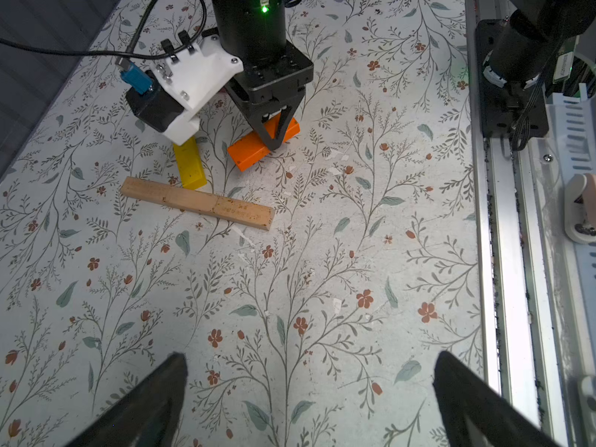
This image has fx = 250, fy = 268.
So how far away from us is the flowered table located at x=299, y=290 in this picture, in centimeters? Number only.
28.1
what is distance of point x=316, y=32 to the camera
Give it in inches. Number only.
16.8
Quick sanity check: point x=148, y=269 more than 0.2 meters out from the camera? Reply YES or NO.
YES.
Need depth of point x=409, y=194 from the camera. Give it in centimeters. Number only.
29.8
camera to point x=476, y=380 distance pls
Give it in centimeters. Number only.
7.5
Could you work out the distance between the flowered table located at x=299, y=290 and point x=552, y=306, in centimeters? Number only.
25.0
